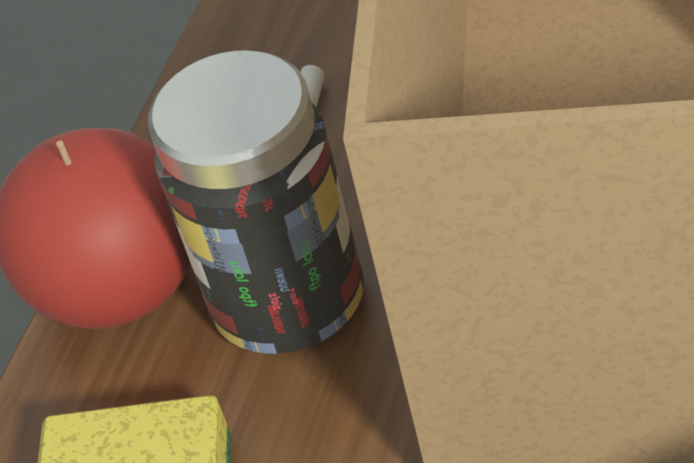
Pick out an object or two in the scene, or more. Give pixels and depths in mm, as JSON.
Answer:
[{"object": "jar", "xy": [256, 200], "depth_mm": 540}]

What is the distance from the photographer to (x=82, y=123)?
6.829ft

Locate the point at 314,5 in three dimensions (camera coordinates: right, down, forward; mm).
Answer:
(-15, -103, 738)

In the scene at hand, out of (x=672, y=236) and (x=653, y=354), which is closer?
(x=672, y=236)

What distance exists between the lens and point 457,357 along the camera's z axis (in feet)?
1.63

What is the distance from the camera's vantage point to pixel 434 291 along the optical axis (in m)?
0.47

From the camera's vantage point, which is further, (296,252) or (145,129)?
(145,129)

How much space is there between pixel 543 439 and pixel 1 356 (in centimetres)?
139.1

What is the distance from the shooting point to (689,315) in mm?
473

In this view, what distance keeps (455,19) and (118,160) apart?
0.16 meters

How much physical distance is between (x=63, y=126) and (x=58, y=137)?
4.928ft

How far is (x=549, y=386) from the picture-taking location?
1.654ft

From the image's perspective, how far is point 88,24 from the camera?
221.7 centimetres

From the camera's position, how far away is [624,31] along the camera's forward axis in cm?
68.6

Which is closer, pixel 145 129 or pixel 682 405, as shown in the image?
pixel 682 405

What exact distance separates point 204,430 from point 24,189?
0.11m

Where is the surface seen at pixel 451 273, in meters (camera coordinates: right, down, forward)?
(0.030, 0.012, 0.467)

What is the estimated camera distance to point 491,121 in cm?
42.4
